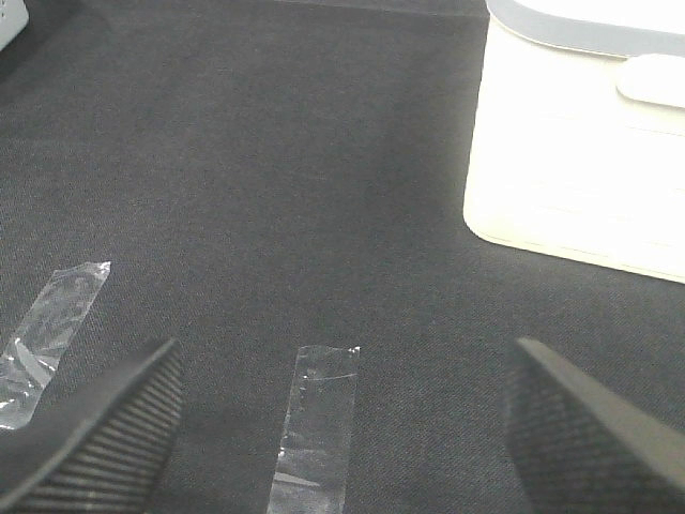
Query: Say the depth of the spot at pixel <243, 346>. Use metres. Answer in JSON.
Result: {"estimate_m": 0.388}
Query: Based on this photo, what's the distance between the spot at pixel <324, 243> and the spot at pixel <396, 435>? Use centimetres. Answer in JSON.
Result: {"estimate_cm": 16.7}
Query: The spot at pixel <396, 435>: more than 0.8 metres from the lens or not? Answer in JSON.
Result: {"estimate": false}
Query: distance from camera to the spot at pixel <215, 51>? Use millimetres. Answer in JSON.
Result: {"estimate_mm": 637}
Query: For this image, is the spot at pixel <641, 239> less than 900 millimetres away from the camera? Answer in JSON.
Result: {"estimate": true}
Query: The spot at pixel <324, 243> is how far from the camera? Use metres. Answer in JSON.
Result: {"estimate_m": 0.451}
